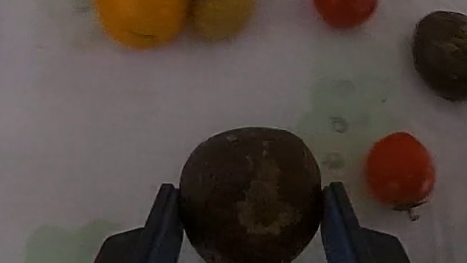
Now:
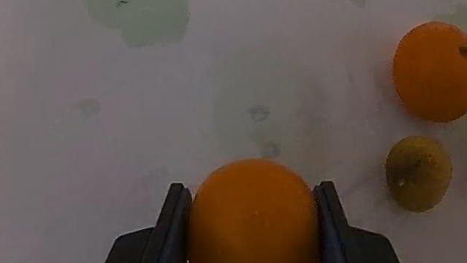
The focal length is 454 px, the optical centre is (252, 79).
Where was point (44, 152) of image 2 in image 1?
out of view
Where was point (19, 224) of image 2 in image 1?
out of view
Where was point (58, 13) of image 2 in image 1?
out of view
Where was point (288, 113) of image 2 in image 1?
out of view
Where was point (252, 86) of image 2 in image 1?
out of view
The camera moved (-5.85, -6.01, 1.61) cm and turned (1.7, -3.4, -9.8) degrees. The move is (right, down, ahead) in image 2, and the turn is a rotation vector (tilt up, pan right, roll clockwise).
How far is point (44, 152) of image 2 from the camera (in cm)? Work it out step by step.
Same point in image 1: out of view, so can't triangulate
Depth ≈ 14.5 cm
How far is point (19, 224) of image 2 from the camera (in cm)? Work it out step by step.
Same point in image 1: out of view, so can't triangulate
Depth ≈ 13.3 cm
